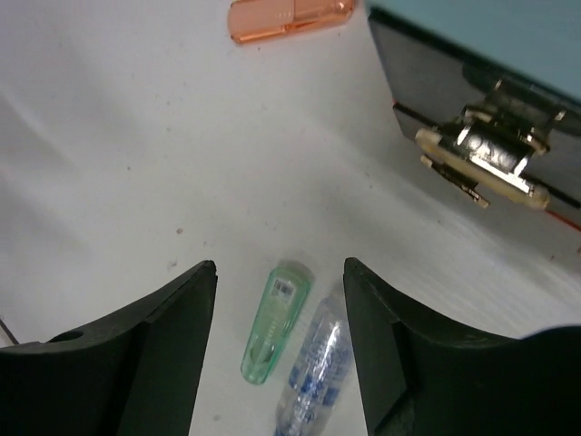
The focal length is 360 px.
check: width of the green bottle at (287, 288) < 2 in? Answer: Yes.
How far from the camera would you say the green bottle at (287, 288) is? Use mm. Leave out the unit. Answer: 233
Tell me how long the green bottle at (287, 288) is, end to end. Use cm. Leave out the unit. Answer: 9.1
